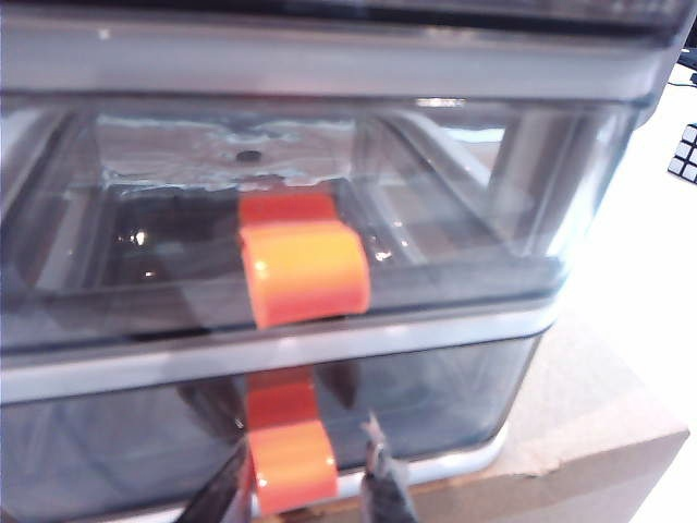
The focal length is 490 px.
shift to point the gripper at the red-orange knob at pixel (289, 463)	Left 4 mm and down 2 mm
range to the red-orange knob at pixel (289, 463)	97 mm
